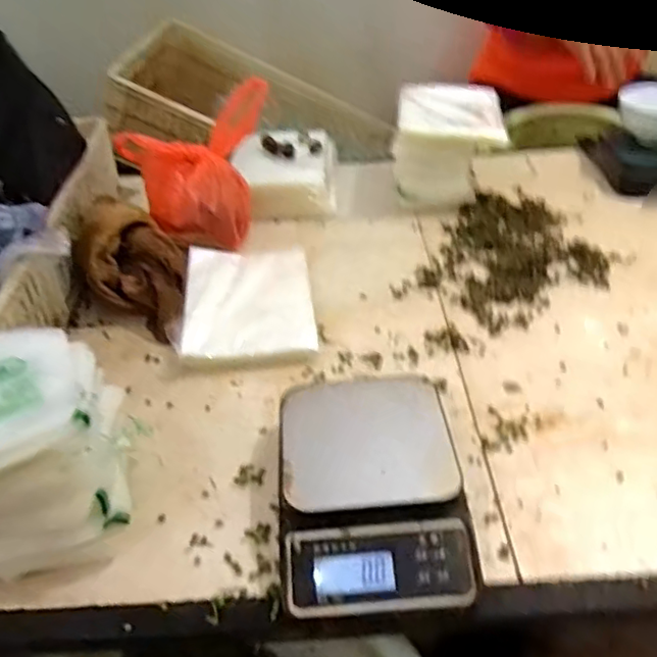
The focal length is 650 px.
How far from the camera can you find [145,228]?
839 mm

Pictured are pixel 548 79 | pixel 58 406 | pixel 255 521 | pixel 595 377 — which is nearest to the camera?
pixel 58 406

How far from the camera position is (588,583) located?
19.84 inches

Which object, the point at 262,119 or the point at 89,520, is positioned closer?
the point at 89,520

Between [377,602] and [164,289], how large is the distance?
43.3cm

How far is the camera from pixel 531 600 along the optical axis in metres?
0.50

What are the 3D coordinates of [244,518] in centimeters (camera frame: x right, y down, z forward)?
(-7.3, 16.6, 56.8)

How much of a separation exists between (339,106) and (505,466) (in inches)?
47.21

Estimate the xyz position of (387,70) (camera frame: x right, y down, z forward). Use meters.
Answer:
(0.170, -0.747, 1.886)

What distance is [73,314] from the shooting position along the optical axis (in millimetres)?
824

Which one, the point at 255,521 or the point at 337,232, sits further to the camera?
the point at 337,232

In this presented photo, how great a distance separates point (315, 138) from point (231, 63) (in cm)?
66.1

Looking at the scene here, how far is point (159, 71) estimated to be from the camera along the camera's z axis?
1454mm

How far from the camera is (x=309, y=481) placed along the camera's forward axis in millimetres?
533

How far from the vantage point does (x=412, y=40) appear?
1881 mm

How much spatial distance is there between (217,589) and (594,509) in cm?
32.0

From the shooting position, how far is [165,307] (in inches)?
29.78

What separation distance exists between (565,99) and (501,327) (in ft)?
2.75

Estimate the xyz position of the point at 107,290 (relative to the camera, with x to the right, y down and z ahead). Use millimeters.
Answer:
(-265, -46, 780)

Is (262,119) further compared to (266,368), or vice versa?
(262,119)

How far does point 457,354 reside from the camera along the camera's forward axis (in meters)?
0.72

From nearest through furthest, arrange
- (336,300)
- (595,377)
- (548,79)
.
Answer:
(595,377), (336,300), (548,79)

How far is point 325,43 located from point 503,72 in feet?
1.89
